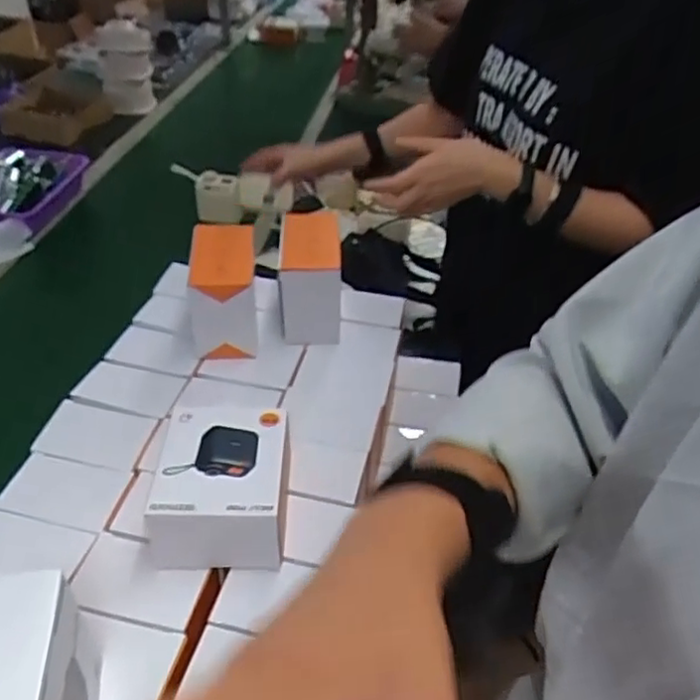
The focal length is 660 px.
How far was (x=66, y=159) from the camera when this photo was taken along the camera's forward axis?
148.1 centimetres

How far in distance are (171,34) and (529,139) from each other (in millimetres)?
1925

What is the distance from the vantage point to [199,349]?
2.456 ft

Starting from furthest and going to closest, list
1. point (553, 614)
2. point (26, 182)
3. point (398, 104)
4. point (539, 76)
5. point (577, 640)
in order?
point (398, 104), point (26, 182), point (539, 76), point (553, 614), point (577, 640)

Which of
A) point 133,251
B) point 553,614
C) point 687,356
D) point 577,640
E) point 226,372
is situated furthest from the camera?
point 133,251

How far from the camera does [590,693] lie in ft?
1.135

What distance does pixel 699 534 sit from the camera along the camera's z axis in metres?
0.268

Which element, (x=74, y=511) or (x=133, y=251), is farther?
(x=133, y=251)

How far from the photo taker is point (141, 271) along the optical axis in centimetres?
155.4

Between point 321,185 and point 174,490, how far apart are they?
102.8 centimetres

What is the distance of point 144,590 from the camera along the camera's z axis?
0.527 metres

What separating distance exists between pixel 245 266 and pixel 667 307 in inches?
17.38

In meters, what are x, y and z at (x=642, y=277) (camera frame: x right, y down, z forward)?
(0.163, -0.040, 0.367)

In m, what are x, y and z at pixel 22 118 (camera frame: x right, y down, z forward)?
(-0.867, -0.612, 1.743)

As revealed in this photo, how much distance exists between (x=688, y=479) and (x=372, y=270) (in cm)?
101.9

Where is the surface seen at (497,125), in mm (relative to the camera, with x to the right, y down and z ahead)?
(202, -306, 898)

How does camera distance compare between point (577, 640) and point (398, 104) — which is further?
point (398, 104)

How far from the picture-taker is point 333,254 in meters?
0.793

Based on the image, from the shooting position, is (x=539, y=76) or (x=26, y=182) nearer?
(x=539, y=76)

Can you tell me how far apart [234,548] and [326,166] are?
83.3 centimetres

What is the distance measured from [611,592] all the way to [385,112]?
2.488m

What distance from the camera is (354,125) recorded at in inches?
99.70

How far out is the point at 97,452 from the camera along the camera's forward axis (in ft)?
1.978
